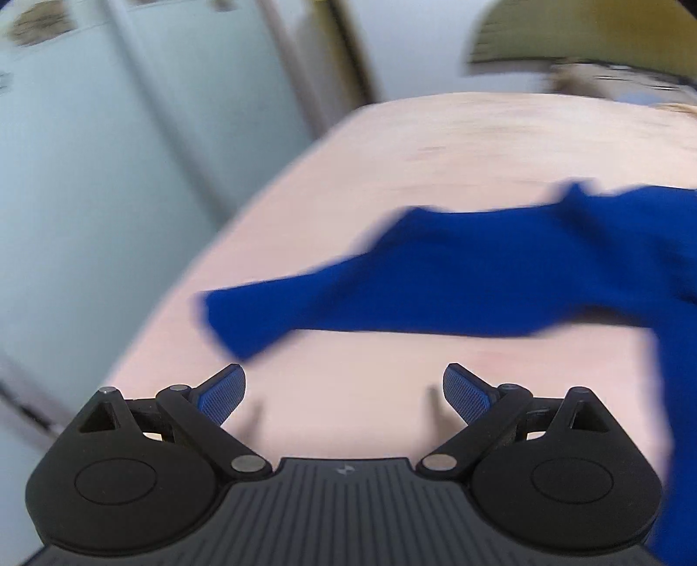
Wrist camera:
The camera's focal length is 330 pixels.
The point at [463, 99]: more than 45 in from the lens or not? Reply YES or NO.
NO
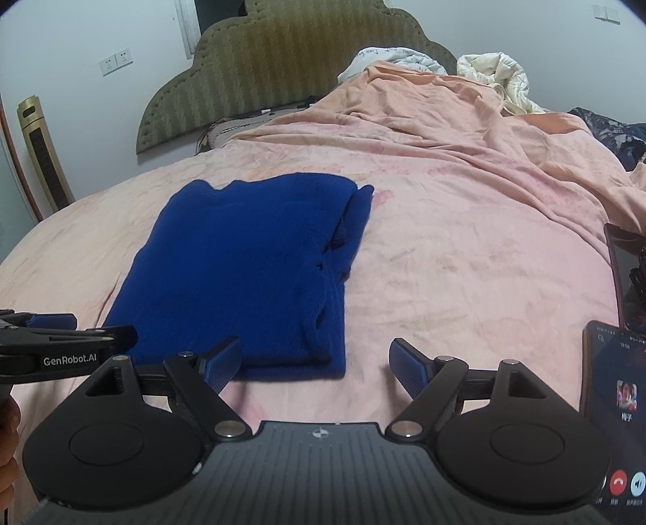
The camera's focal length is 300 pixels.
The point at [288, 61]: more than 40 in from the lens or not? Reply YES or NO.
YES
